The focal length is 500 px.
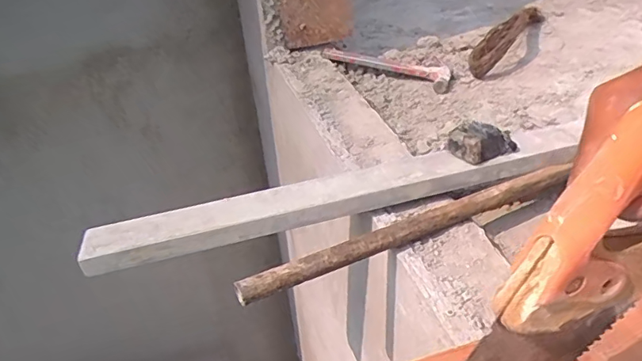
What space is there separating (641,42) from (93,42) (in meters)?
1.316

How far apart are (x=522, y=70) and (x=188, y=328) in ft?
5.384

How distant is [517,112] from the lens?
37.12 inches

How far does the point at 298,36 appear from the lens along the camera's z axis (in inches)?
43.42

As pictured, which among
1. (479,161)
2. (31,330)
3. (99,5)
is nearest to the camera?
(479,161)

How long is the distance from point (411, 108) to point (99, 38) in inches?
30.76

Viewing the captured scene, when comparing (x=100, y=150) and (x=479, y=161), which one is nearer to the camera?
(x=479, y=161)

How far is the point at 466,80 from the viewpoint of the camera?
104.8 cm

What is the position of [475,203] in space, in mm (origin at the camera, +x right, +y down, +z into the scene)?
(197, 29, 636)

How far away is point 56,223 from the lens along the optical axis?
1683 millimetres

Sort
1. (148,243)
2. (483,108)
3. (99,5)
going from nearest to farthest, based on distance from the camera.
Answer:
(148,243) → (483,108) → (99,5)

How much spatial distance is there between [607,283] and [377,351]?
58.1cm

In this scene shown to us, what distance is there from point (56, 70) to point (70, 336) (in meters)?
1.122

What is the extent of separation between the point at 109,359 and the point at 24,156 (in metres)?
0.951

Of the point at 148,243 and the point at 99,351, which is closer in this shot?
the point at 148,243

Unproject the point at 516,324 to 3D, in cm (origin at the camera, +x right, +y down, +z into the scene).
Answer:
(10.3, 7.6, 26.2)

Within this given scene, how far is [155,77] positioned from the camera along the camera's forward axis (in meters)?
1.479

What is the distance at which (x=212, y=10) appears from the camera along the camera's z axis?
1314mm

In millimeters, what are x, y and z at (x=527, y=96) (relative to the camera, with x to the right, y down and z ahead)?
(408, -165, 987)

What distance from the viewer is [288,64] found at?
1053 mm

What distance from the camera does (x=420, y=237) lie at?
1.983 feet

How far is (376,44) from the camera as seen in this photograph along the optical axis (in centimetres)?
122.0
